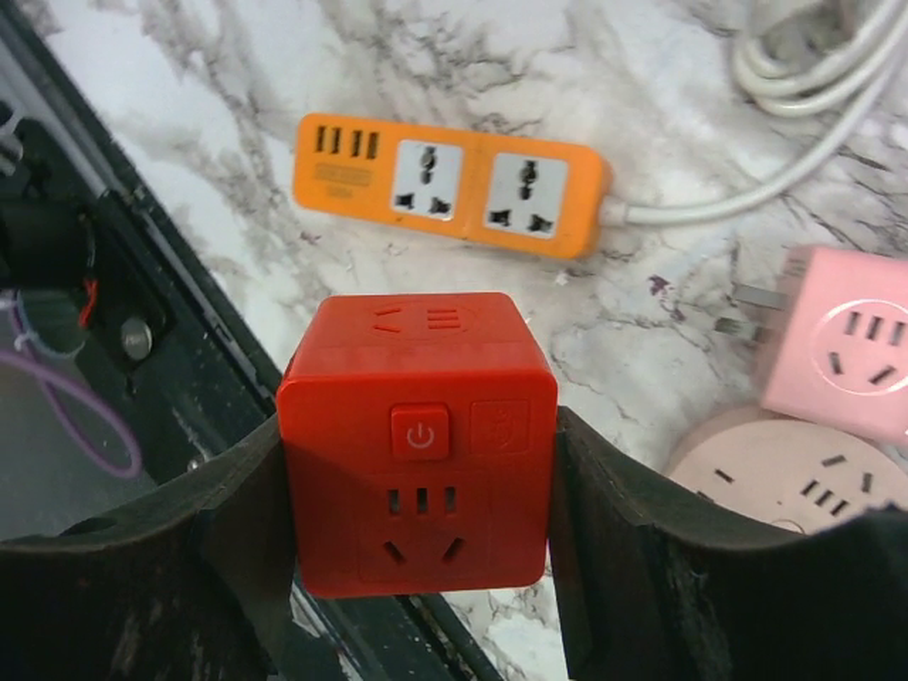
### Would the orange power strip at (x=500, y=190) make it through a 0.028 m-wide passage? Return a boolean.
False

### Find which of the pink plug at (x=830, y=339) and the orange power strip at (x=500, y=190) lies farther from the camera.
orange power strip

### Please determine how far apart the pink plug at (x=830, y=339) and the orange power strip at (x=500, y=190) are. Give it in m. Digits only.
0.14

